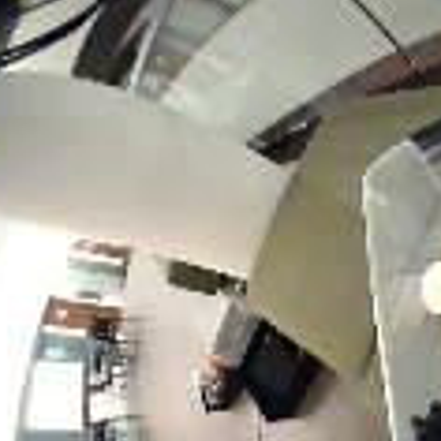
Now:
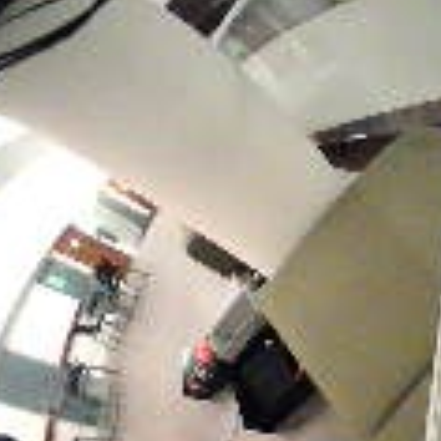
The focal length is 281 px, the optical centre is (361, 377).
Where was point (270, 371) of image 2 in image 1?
[276, 363]
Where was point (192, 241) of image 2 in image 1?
[171, 271]
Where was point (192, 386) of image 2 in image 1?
[211, 402]
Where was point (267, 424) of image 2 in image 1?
[286, 411]
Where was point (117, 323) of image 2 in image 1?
[126, 372]
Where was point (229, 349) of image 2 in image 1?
[234, 356]
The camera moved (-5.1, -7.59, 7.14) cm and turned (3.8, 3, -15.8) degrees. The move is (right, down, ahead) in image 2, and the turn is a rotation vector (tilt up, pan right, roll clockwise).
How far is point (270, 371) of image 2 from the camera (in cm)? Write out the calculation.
In image 1: (276, 363)
Lens distortion: small
Without the rotation = (276, 363) rotated by (-3.8, -3, 15.8) degrees = (265, 356)
Parallax in y = 356 − 371 = -15 px
Pixels from centre = 356 − 377 = -21 px
Depth = (focal length × move down − pixels from centre × move ahead) / parallax = (281 × (-7.59) − (-21) × 7.14) / (-15) = (-2132.79 − (-149.94)) / (-15) = -1982.85 / (-15) = 132.2 cm
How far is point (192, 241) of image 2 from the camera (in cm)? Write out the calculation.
In image 1: (171, 271)
Lens distortion: too large to triangulate
Depth ≈ 161.0 cm
